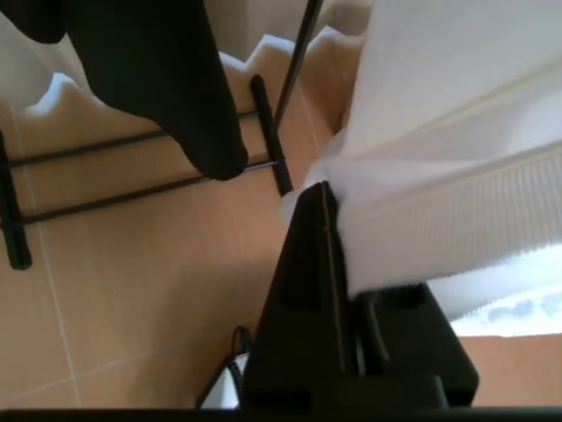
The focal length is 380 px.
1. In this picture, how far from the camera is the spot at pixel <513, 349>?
124.6 centimetres.
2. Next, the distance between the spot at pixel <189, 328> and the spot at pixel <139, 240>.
28.5 centimetres.
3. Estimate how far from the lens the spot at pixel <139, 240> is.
111.7 centimetres.
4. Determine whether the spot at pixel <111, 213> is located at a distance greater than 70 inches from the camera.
Nope.
